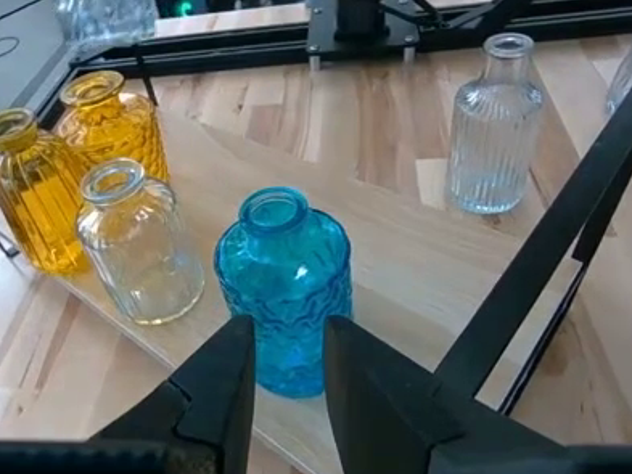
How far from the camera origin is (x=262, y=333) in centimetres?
24.2

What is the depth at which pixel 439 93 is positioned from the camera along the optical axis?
22.13 inches

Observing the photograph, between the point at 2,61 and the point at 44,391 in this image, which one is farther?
the point at 2,61

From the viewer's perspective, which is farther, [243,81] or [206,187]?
[243,81]

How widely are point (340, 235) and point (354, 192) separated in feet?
0.509

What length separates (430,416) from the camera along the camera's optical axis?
67mm

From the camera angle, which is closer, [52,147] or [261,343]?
[261,343]

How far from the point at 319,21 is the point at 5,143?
0.457 metres

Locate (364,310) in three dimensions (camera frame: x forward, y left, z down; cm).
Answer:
(31.5, -2.7, 4.4)

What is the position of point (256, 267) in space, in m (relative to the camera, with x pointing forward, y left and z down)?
(0.224, 0.026, 0.013)

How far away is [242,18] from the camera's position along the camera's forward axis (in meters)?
0.751

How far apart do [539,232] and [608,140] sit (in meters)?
0.054

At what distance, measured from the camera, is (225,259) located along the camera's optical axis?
234 millimetres

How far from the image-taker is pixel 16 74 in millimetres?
2737

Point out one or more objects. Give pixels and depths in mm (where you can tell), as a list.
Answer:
- clear vase [139, 243]
- teal vase [283, 290]: 222 mm
- shelf [188, 341]

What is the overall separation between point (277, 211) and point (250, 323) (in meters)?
0.127

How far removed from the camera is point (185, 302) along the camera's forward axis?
1.050 ft

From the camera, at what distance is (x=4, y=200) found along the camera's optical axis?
0.313 meters
